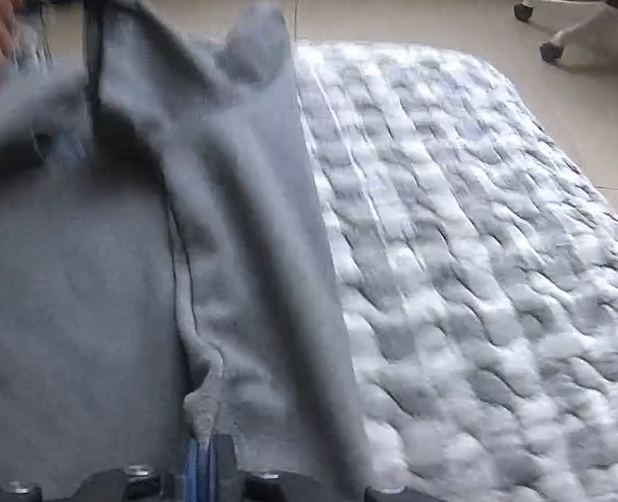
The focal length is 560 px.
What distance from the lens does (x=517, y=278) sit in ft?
0.86

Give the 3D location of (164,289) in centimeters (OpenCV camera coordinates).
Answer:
(-6.6, 1.7, 25.0)

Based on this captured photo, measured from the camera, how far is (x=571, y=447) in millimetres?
196

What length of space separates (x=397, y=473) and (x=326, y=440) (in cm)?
2.9

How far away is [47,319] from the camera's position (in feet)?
0.78

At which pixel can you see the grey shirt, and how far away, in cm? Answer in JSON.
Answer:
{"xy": [52, 279], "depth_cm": 25.6}

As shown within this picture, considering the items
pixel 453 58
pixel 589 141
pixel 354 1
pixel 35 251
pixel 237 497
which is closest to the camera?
pixel 237 497

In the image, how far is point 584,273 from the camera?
264 millimetres

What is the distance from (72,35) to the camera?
5.311ft

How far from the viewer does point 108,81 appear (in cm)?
35.0

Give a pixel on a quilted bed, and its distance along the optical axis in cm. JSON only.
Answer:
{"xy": [502, 264], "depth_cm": 26.7}

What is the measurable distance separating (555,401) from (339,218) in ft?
0.46

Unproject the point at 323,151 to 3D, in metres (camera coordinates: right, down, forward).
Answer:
(0.009, -0.059, 0.331)

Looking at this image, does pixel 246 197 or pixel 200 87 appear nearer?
pixel 246 197

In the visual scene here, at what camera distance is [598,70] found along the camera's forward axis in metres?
1.44

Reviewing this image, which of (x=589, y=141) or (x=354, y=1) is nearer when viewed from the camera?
(x=589, y=141)

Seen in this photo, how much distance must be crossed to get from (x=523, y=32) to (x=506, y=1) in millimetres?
309

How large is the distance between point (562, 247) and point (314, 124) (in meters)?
0.17

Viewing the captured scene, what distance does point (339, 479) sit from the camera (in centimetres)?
18.6
